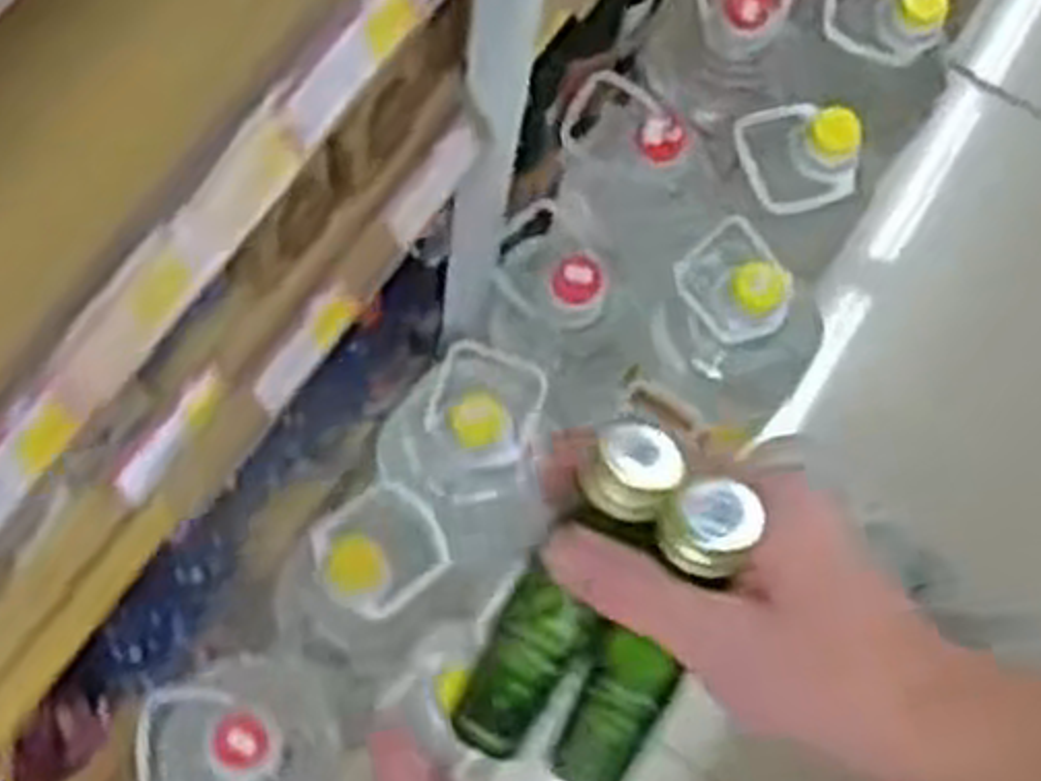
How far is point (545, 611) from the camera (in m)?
0.57
